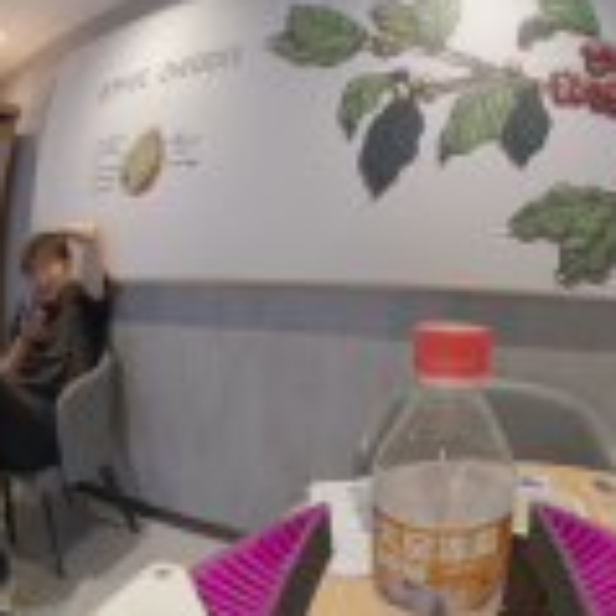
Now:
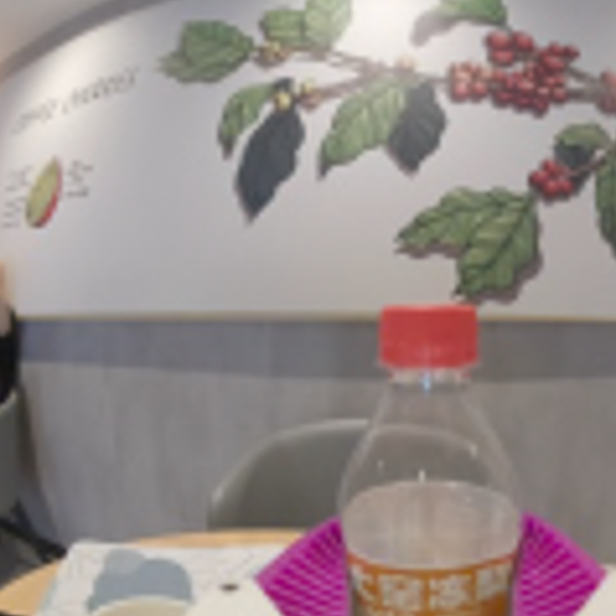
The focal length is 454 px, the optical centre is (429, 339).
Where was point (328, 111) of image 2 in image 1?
[446, 104]
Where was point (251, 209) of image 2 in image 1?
[375, 189]
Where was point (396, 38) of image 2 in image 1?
[503, 41]
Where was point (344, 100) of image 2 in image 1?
[460, 95]
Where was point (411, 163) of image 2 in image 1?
[521, 157]
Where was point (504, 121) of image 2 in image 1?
[599, 126]
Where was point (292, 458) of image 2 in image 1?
hidden
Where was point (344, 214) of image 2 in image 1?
[461, 200]
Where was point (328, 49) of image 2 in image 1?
[441, 45]
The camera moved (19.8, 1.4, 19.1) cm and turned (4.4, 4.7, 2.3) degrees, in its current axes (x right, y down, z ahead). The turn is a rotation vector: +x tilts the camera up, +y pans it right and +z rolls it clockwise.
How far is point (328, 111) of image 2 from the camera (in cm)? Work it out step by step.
In image 1: (446, 104)
Lens distortion: too large to triangulate
Depth: about 114.5 cm
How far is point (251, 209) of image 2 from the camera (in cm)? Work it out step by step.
In image 1: (375, 189)
Lens distortion: too large to triangulate
Depth: about 115.0 cm
